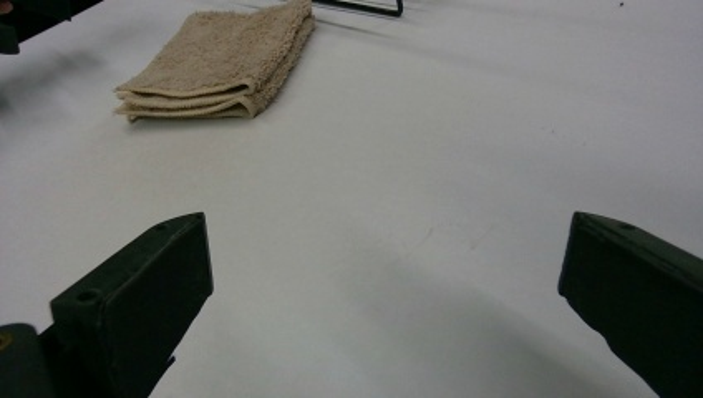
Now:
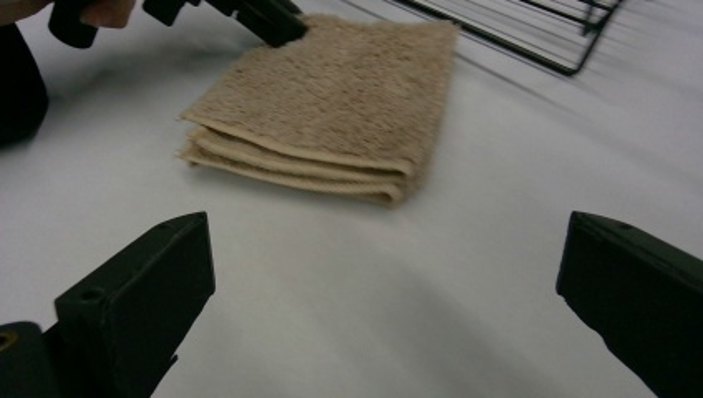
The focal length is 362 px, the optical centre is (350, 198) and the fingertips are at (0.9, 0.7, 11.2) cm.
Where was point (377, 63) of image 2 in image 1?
[253, 34]
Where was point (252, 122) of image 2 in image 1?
[163, 83]
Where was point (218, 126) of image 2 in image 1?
[139, 89]
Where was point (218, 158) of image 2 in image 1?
[140, 108]
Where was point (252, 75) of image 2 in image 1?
[169, 58]
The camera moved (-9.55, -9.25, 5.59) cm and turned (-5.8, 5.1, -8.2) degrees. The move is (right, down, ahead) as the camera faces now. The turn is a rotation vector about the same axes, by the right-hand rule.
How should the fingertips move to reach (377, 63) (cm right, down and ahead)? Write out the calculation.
Same point in image 1: (253, 34)
Lens distortion: small
Without the rotation = (253, 34) rotated by (5.8, -5.1, 8.2) degrees = (241, -33)
Parallax in x = 241 - 377 = -136 px
Pixels from centre = 241 - 350 = -109 px
Depth = (focal length × move right - pixels from centre × move ahead) / parallax = (362 × (-9.55) - (-109) × 5.59) / (-136) = (-3457.1 - (-609.31)) / (-136) = -2847.79 / (-136) = 20.9 cm
Right of the camera = (x - centre x) × depth / focal length = (377 - 350) × 20.9 / 362 = 1.6 cm
Down from the camera = (y - centre y) × depth / focal length = (63 - 198) × 20.9 / 362 = -7.8 cm
From the fingertips = (right, down, depth) - fingertips = (1.6, -7.8, 20.9) - (0.9, 0.7, 11.2) = (0.7, -8.5, 9.7) cm
If I closed now, would that point be between the fingertips? no
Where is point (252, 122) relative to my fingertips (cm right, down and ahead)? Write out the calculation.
Same point in image 1: (163, 83)
Lens distortion: small
Without the rotation = (163, 83) rotated by (5.8, -5.1, 8.2) degrees = (134, 3)
Parallax in y = 3 - 122 = -119 px
Pixels from centre = 3 - 198 = -195 px
Depth = (focal length × move down - pixels from centre × move ahead) / parallax = (362 × (-9.25) - (-195) × 5.59) / (-119) = (-3348.5 - (-1090.05)) / (-119) = -2258.45 / (-119) = 19.0 cm
Right of the camera = (x - centre x) × depth / focal length = (252 - 350) × 19.0 / 362 = -5.1 cm
Down from the camera = (y - centre y) × depth / focal length = (122 - 198) × 19.0 / 362 = -4.0 cm
From the fingertips = (right, down, depth) - fingertips = (-5.1, -4.0, 19.0) - (0.9, 0.7, 11.2) = (-6.0, -4.7, 7.8) cm
If I closed now, would that point be between the fingertips? no
